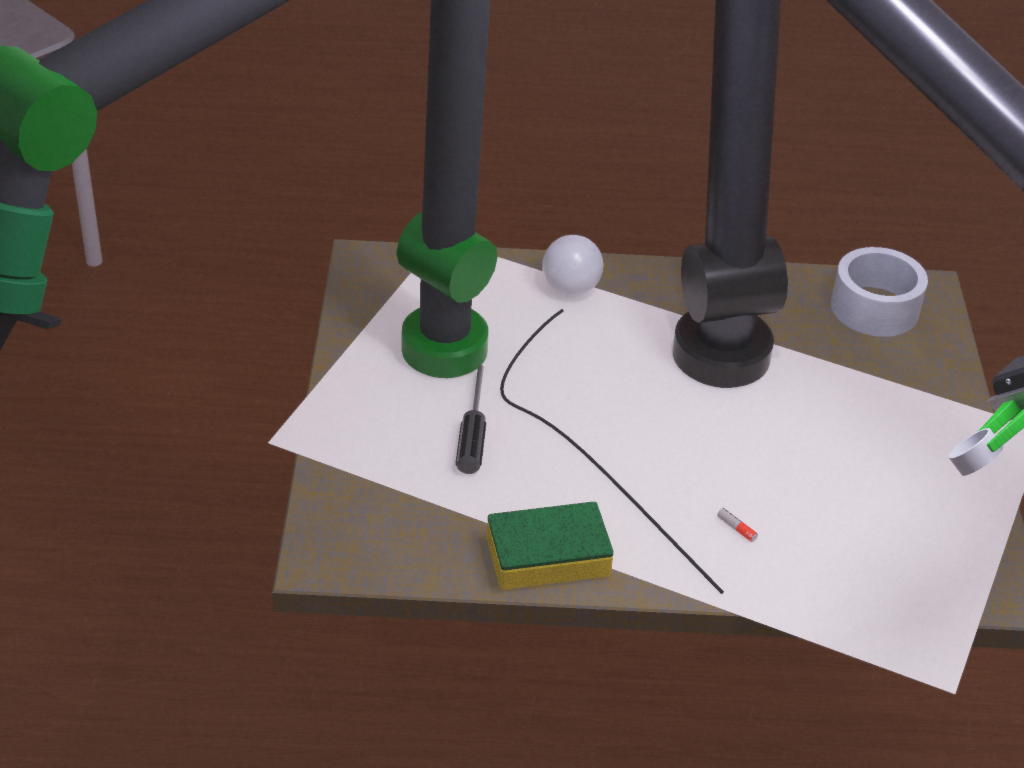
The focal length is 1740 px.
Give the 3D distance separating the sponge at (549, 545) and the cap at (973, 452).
0.44 m
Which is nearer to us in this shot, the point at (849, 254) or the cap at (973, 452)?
The cap at (973, 452)
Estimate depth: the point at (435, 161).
1.65 m
